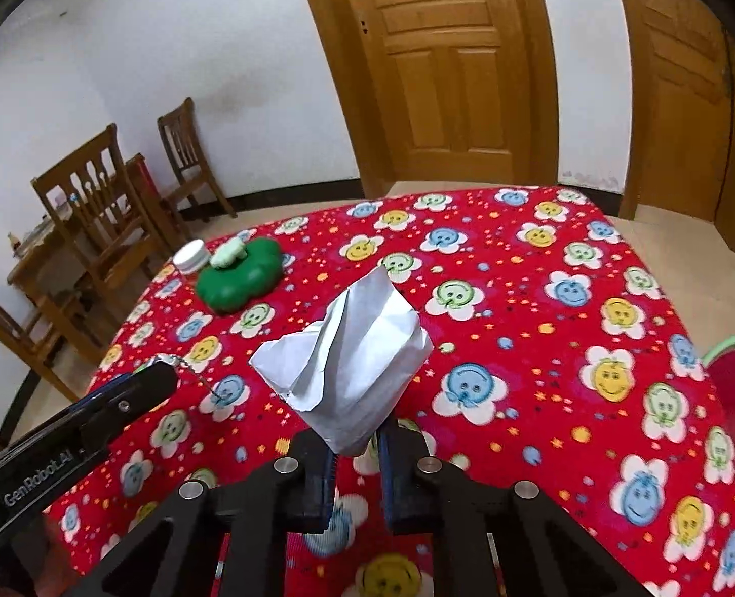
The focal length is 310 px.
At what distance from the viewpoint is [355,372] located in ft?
0.272

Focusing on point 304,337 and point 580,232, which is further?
point 580,232

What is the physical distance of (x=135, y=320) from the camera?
0.302m

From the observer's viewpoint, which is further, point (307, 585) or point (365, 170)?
point (365, 170)

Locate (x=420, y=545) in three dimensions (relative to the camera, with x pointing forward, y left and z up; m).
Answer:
(0.104, -0.024, -0.107)

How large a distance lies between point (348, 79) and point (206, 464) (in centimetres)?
152.9

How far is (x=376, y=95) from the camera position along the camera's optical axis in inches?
54.45

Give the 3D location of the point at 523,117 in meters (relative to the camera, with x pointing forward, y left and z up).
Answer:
(1.181, -0.739, 0.879)

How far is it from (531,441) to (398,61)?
164.8cm

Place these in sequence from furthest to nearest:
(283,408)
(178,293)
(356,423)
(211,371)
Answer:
(178,293), (211,371), (283,408), (356,423)

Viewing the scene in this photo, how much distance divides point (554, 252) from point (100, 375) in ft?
1.534

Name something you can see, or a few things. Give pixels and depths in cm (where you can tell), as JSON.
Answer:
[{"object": "thin chain", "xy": [183, 363]}, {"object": "crumpled white paper", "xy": [353, 352], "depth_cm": 8.6}]

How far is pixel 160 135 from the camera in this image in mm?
1604

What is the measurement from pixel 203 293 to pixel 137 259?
1118mm

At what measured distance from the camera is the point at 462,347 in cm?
18.0

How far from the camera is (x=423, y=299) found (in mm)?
216

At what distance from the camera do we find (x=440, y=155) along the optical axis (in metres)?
1.509

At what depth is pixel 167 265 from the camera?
391 millimetres
